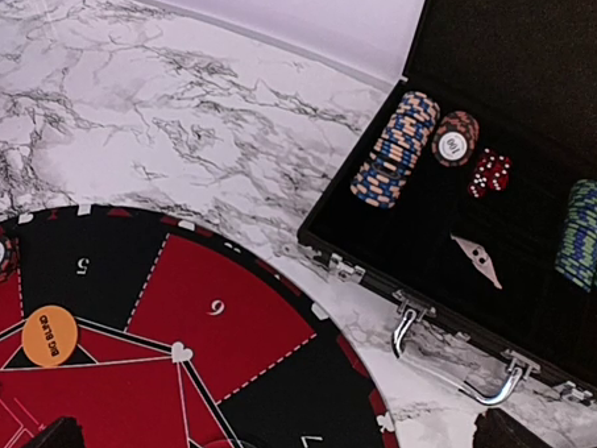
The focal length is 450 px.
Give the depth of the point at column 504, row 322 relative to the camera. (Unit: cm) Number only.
33.4
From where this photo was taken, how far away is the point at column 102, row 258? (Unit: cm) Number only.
34.3
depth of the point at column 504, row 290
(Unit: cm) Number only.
34.9
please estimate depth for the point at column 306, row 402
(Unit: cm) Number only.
30.1
